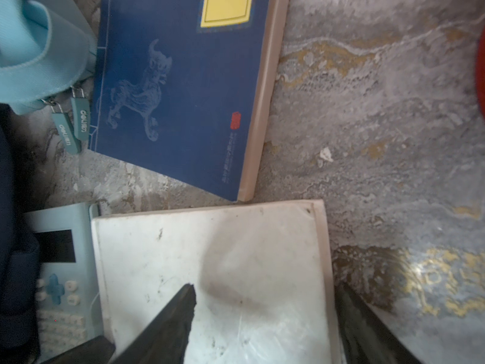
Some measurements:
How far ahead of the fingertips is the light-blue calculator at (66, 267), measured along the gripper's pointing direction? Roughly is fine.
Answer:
5 centimeters
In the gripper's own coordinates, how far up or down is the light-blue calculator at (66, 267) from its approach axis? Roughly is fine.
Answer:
Down 4 centimeters
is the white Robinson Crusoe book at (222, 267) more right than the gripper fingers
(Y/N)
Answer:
N
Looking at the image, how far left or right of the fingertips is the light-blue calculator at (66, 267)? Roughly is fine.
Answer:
Left 15 centimeters
